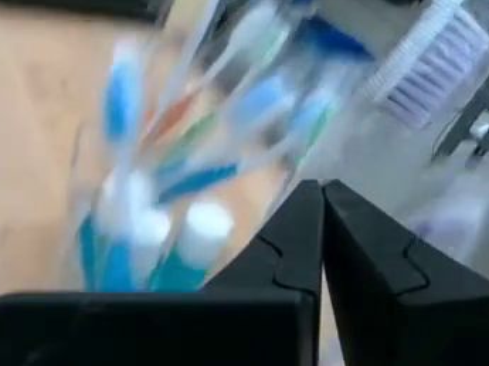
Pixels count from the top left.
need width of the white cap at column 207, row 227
Approximately 2.2cm.
